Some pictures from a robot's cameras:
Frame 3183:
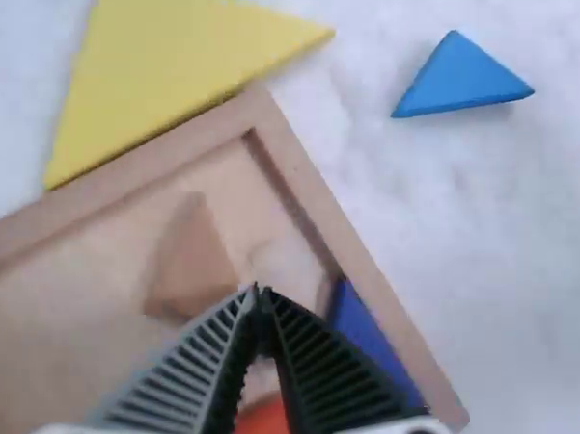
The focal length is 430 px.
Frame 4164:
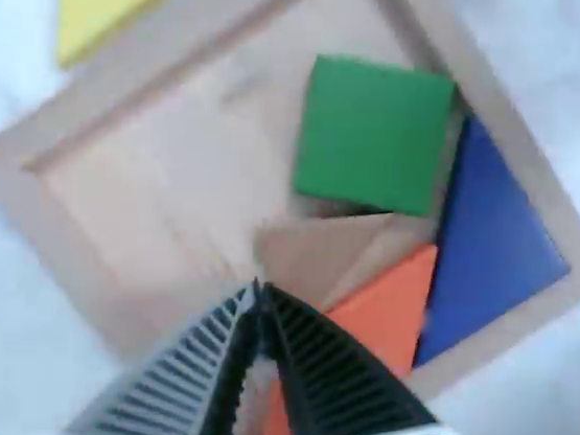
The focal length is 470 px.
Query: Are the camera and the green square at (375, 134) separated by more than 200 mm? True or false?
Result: False.
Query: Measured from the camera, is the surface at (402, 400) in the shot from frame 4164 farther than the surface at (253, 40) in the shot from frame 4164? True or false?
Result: False.
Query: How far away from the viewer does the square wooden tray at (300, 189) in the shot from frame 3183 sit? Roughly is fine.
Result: About 129 mm.
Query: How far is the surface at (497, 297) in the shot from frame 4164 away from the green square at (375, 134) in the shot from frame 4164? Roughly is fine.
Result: About 53 mm.
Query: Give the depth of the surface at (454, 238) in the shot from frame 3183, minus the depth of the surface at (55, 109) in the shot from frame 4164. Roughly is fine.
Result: 25 mm.
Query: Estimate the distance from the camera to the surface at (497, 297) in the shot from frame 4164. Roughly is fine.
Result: About 123 mm.
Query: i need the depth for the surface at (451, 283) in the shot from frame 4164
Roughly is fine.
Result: About 123 mm.
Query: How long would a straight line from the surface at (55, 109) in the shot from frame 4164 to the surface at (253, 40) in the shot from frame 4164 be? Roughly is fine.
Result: About 52 mm.
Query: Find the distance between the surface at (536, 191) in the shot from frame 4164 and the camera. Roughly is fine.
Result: About 122 mm.
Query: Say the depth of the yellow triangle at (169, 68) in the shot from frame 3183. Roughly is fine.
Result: About 124 mm.
